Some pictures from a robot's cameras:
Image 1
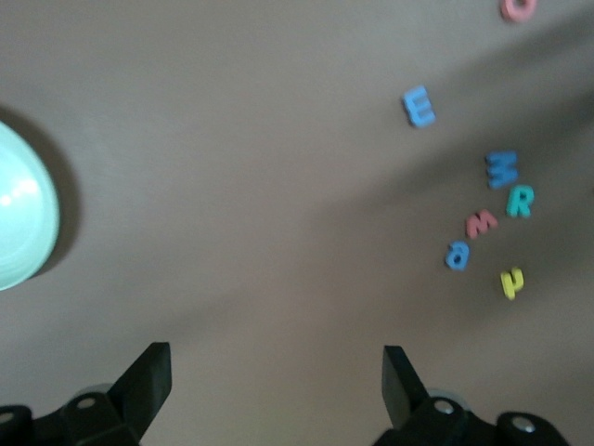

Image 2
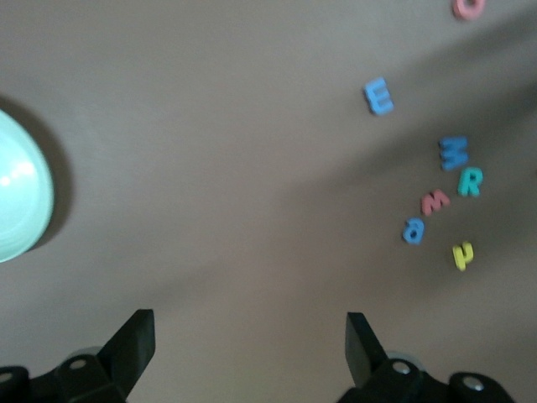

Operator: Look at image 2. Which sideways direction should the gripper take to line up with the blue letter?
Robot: Right.
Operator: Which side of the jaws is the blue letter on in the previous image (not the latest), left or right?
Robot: Right.
